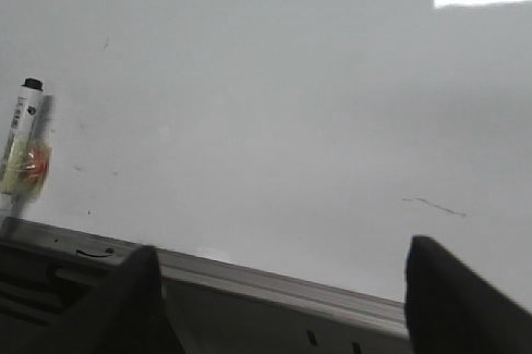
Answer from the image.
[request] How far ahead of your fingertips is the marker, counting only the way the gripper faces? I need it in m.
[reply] approx. 0.289m
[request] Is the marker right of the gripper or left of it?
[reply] left
